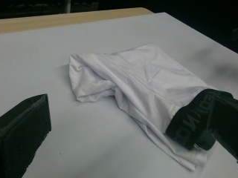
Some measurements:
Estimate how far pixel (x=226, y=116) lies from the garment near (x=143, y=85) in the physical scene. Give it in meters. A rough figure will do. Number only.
0.19
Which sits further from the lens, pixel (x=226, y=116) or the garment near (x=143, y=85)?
garment near (x=143, y=85)
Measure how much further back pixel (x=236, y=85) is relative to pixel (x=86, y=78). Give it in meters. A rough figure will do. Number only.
0.12
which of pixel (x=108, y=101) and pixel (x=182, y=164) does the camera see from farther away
pixel (x=108, y=101)
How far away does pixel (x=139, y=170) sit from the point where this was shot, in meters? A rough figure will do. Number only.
0.18
